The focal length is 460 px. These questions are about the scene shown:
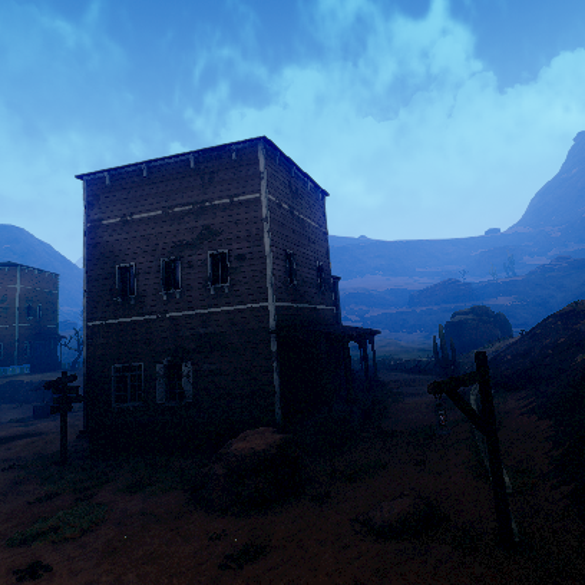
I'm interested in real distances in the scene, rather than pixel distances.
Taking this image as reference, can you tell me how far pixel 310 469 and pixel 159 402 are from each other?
6.79 meters

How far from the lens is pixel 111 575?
8824 mm

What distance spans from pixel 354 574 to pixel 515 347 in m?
23.3

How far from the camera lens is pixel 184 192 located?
58.8 ft

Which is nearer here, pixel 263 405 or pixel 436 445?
pixel 436 445

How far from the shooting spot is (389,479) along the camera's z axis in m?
12.0

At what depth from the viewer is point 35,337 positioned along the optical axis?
2086 inches

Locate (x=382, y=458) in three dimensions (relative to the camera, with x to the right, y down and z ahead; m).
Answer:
(2.70, 4.81, 13.84)

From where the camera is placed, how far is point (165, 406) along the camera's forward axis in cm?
1764

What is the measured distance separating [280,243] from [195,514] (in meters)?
9.53

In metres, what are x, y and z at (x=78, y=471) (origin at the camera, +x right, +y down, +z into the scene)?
(-7.03, 5.83, 16.67)

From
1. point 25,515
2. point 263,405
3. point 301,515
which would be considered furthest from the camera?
point 263,405

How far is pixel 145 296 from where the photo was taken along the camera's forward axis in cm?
1825

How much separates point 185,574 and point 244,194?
11950 millimetres

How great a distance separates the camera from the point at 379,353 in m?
61.6

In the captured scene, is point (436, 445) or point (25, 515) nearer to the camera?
point (25, 515)

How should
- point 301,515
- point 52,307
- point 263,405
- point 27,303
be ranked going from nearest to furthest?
point 301,515 → point 263,405 → point 27,303 → point 52,307

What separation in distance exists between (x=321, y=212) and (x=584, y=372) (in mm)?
13973

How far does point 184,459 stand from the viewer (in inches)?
647

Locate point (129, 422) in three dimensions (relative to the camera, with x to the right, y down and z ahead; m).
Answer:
(-5.90, 4.68, 18.12)

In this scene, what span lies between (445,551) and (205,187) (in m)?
14.1

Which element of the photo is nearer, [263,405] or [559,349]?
[263,405]

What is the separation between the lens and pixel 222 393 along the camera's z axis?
16.8 metres
